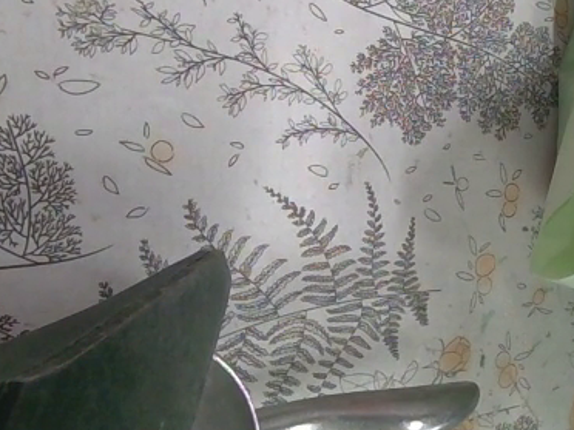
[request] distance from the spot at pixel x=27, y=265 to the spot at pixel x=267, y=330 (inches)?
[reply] Best guess: 3.3 inches.
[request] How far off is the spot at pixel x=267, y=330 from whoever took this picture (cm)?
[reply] Its depth is about 25.6 centimeters.
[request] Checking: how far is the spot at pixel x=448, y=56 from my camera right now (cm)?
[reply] 27.4 centimeters.
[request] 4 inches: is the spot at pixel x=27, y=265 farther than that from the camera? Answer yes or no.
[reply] yes
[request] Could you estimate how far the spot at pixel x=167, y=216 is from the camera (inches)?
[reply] I'd say 9.2 inches.
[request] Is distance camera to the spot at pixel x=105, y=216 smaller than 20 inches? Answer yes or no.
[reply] yes
